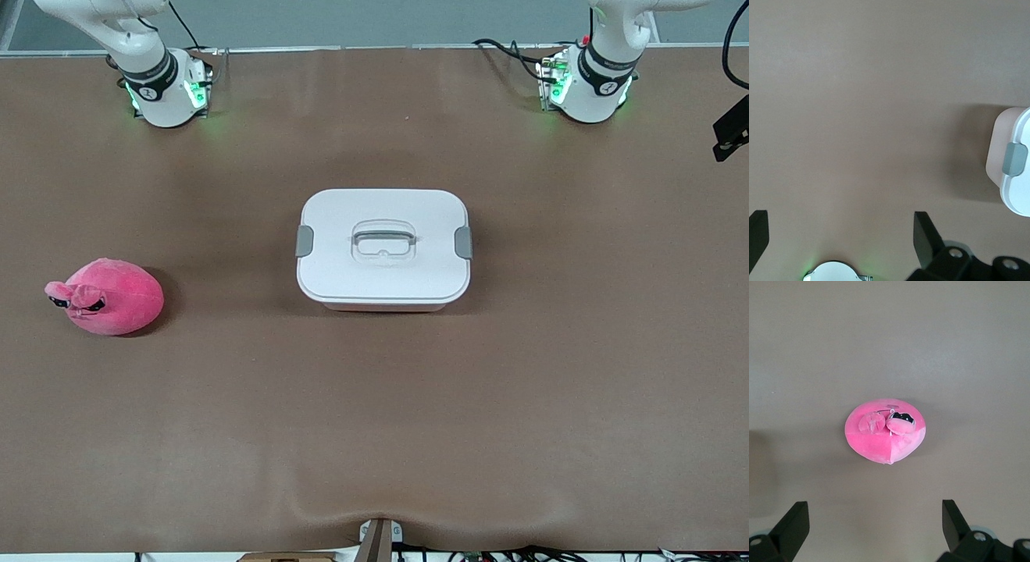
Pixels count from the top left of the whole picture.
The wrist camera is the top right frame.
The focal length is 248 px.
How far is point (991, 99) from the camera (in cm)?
61.5
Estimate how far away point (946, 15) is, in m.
0.588
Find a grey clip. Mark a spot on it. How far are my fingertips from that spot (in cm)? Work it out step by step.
Where the fingertips would meet: pixel (840, 224), depth ≈ 16.4 cm
Grey clip: pixel (1015, 159), depth ≈ 47.7 cm
Ahead = object depth − fingertip depth = 47.7 − 16.4 = 31.3 cm
Right of the fingertips ≈ 32.0 cm
Down from the fingertips ≈ -0.7 cm
Straight-line distance = √(ahead² + right² + down²) = √(31.3² + 32.0² + (-0.7)²) = 44.8 cm
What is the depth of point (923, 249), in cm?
12.7
